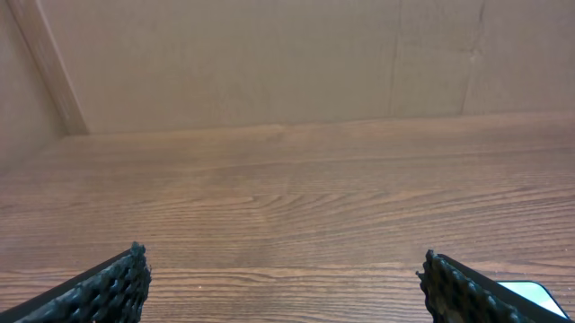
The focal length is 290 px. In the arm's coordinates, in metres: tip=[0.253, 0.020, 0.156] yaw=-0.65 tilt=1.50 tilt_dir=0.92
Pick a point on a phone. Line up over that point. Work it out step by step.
Phone: pixel (544, 297)
Spot straight below the gripper: below the image
Error right in the image ≈ 0.162 m
Error up in the image ≈ 0.054 m
Image right, in the arm's axes = (cos(yaw), sin(yaw)) = (cos(-0.65), sin(-0.65)) = (0.796, -0.605)
Image up, in the arm's axes = (-sin(yaw), cos(yaw)) = (0.605, 0.796)
Move = error right · image right + error up · image up = 0.162 · (0.796, -0.605) + 0.054 · (0.605, 0.796) = (0.162, -0.055) m
Target = tip + move = (0.253, 0.020) + (0.162, -0.055) = (0.415, -0.035) m
Length of the move = √(0.162² + (-0.055)²) = 0.171 m
Already lined up (within 0.02 m)? 0.171 ≥ 0.02, so no
